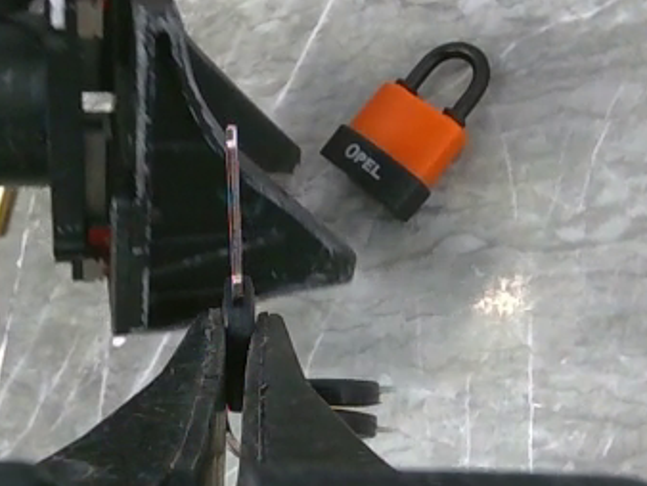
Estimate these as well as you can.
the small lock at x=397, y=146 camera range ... 29.6cm
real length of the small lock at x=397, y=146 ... 7.3cm
